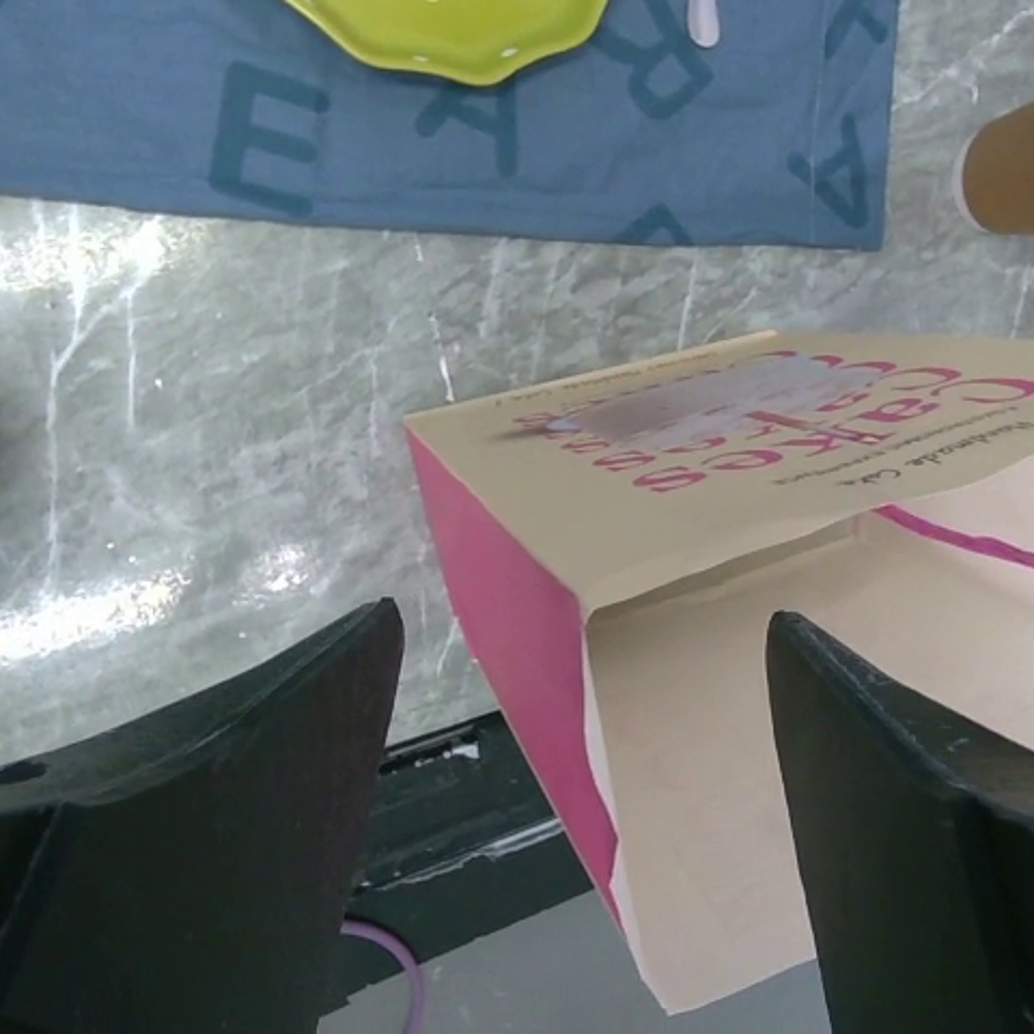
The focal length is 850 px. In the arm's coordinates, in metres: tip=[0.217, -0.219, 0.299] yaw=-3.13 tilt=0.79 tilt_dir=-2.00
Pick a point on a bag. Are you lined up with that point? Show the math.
Bag: pixel (621, 571)
Where the gripper would land if lowered straight down: (535, 585)
Gap right in the image ≈ 0.014 m
Gap up in the image ≈ 0.005 m
Image right, in the arm's axes = (cos(yaw), sin(yaw)) = (cos(-3.13), sin(-3.13)) = (-1.000, -0.012)
Image up, in the arm's axes = (-sin(yaw), cos(yaw)) = (0.012, -1.000)
Move = gap right * image right + gap up * image up = 0.014 * (-1.000, -0.012) + 0.005 * (0.012, -1.000) = (-0.014, -0.005) m
Target = tip + move = (0.217, -0.219) + (-0.014, -0.005) = (0.203, -0.224) m
Distance to move = sqrt((-0.014)^2 + (-0.005)^2) = 0.015 m
Lined up (within 0.02 m)? 0.015 < 0.02, so yes
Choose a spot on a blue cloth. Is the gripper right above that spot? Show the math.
Blue cloth: pixel (160, 106)
Where the gripper would land if lowered straight down: (535, 585)
Gap right in the image ≈ -0.081 m
Gap up in the image ≈ 0.150 m
Image right, in the arm's axes = (cos(yaw), sin(yaw)) = (cos(-3.13), sin(-3.13)) = (-1.000, -0.012)
Image up, in the arm's axes = (-sin(yaw), cos(yaw)) = (0.012, -1.000)
Move = gap right * image right + gap up * image up = -0.081 * (-1.000, -0.012) + 0.150 * (0.012, -1.000) = (0.083, -0.149) m
Target = tip + move = (0.217, -0.219) + (0.083, -0.149) = (0.300, -0.368) m
Distance to move = sqrt(0.083^2 + (-0.149)^2) = 0.171 m
Lined up (within 0.02 m)? 0.171 >= 0.02, so no
